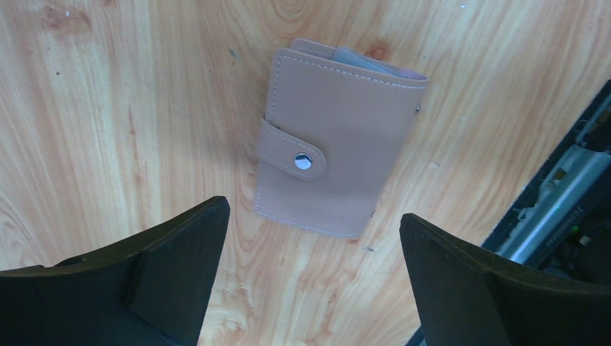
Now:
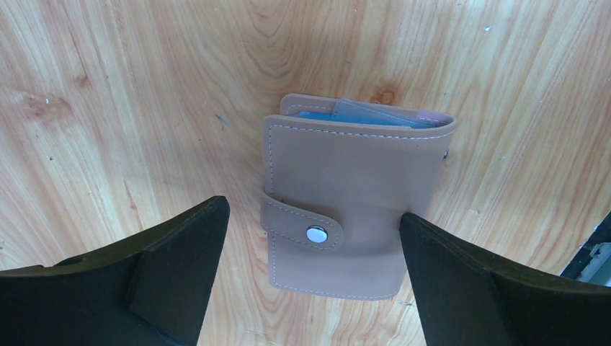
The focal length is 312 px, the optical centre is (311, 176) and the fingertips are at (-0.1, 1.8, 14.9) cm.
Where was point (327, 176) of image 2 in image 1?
[320, 109]
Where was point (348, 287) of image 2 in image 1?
[321, 222]
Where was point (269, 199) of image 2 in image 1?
[267, 125]
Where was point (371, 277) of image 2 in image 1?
[342, 214]
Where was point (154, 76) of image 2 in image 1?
[179, 5]
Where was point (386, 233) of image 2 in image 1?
[362, 170]
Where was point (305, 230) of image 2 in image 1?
[293, 156]
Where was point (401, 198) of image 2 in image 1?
[378, 140]
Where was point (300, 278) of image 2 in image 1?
[282, 207]
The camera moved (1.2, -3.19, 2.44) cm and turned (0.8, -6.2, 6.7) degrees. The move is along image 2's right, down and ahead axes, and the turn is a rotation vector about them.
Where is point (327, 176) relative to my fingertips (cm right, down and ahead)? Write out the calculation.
Match in image 1: (320, 109)
Lens distortion: small
With the camera's turn undone = (320, 109) rotated by (-0.8, 6.2, -6.7) degrees = (346, 110)
Disparity in y = 110 - 176 = -66 px
Pixels from centre = 110 - 176 = -66 px
Depth = (focal length * move down - pixels from centre * move ahead) / disparity = (312 * (-3.19) - (-66) * 2.44) / (-66) = (-995.28 - (-161.04)) / (-66) = -834.24 / (-66) = 12.6 cm
Right of the camera = (x - centre x) * depth / focal length = (327 - 311) * 12.6 / 312 = 0.6 cm
Down from the camera = (y - centre y) * depth / focal length = (176 - 176) * 12.6 / 312 = 0.0 cm
Offset = (right, down, depth) - fingertips = (0.6, 0.0, 12.6) - (-0.1, 1.8, 14.9) = (0.7, -1.8, -2.3) cm
Would closing now pinch that exact spot? no
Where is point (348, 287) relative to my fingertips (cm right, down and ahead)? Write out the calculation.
Match in image 1: (321, 222)
Lens distortion: small
With the camera's turn undone = (321, 222) rotated by (-0.8, 6.2, -6.7) degrees = (361, 223)
Disparity in y = 223 - 287 = -64 px
Pixels from centre = 223 - 176 = 47 px
Depth = (focal length * move down - pixels from centre * move ahead) / disparity = (312 * (-3.19) - 47 * 2.44) / (-64) = (-995.28 - 114.68) / (-64) = -1109.96 / (-64) = 17.3 cm
Right of the camera = (x - centre x) * depth / focal length = (348 - 311) * 17.3 / 312 = 2.1 cm
Down from the camera = (y - centre y) * depth / focal length = (287 - 176) * 17.3 / 312 = 6.2 cm
Offset = (right, down, depth) - fingertips = (2.1, 6.2, 17.3) - (-0.1, 1.8, 14.9) = (2.2, 4.4, 2.4) cm
Would closing now pinch that exact spot? no
